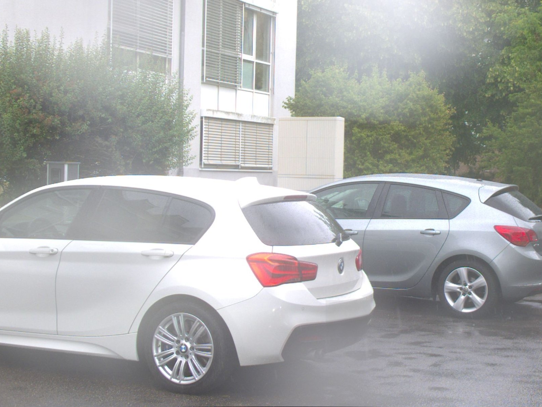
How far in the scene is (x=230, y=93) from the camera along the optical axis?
2960 cm

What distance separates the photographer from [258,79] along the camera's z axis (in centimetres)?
3130

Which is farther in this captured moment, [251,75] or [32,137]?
[251,75]

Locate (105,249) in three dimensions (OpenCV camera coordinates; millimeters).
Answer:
(-1146, 318, 8049)

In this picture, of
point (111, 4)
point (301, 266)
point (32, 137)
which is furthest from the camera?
point (111, 4)

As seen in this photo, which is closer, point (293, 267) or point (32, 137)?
point (293, 267)

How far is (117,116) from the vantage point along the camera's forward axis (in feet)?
51.6

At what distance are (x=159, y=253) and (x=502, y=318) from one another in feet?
21.8

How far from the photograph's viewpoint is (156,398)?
7711 millimetres

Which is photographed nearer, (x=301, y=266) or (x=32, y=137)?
(x=301, y=266)

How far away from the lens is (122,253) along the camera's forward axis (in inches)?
314

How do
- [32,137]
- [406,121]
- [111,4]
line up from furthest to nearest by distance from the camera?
[406,121] > [111,4] > [32,137]

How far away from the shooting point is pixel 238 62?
29.8 meters

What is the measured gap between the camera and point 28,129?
15.1m

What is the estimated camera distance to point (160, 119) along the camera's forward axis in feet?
53.1

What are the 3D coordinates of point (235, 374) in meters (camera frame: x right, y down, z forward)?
(-0.24, 1.12, 7.63)

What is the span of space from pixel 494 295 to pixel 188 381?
17.2 ft

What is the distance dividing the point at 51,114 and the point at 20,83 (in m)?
0.66

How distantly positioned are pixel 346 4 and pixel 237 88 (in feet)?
43.2

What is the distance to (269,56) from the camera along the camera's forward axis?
34118 millimetres

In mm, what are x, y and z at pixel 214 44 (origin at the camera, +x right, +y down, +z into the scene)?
(-1375, -3856, 28452)

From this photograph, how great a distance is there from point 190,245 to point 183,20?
776 inches

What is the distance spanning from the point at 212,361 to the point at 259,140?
77.4ft
